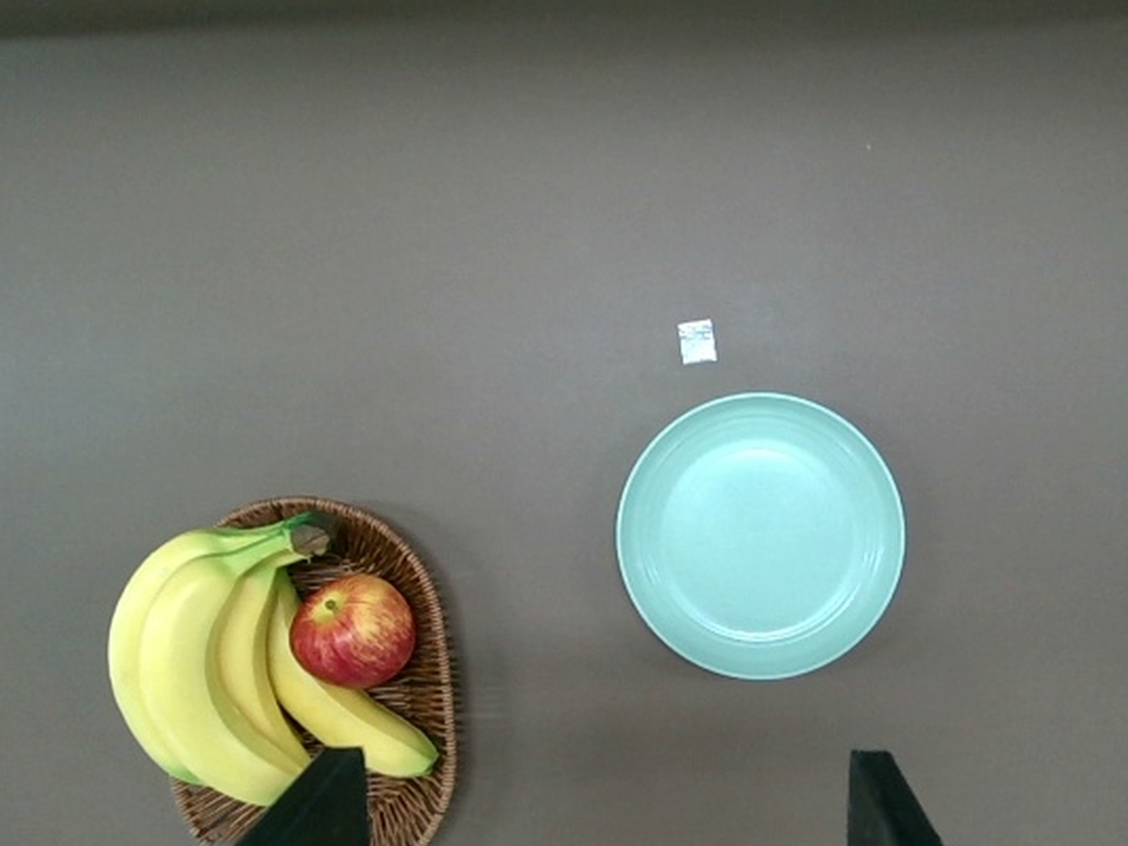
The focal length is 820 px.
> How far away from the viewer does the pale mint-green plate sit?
Approx. 580 millimeters.
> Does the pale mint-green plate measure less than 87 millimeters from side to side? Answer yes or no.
No.
